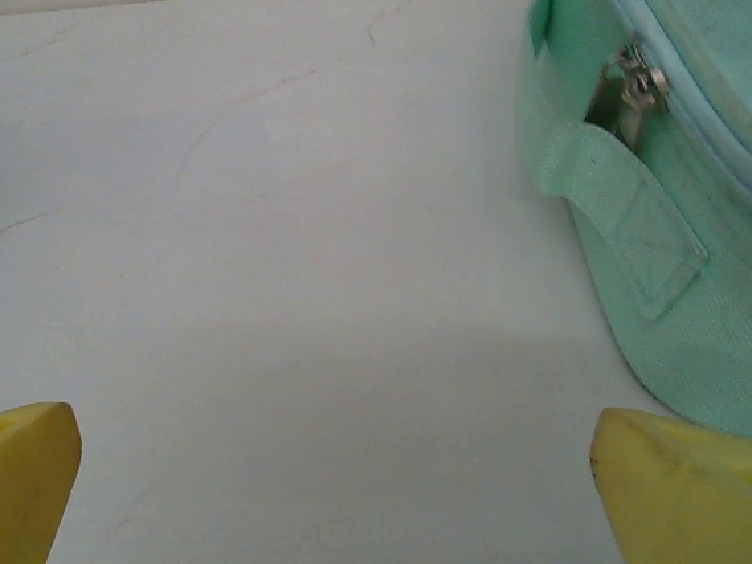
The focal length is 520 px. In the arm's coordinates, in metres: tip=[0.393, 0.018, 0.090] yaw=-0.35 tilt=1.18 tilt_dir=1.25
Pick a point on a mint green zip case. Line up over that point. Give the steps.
Mint green zip case: pixel (662, 167)
Where the gripper would land: (351, 530)
Error right in the image: about 0.090 m
Error up in the image: about 0.074 m
Image right, in the arm's axes = (cos(yaw), sin(yaw)) = (cos(-0.35), sin(-0.35)) = (0.939, -0.343)
Image up, in the arm's axes = (-sin(yaw), cos(yaw)) = (0.343, 0.939)
Move = error right * image right + error up * image up = 0.090 * (0.939, -0.343) + 0.074 * (0.343, 0.939) = (0.110, 0.039) m
Target = tip + move = (0.393, 0.018) + (0.110, 0.039) = (0.503, 0.057) m
Distance to move = sqrt(0.110^2 + 0.039^2) = 0.117 m
Lined up before the move (within 0.02 m)? 0.117 >= 0.02, so no
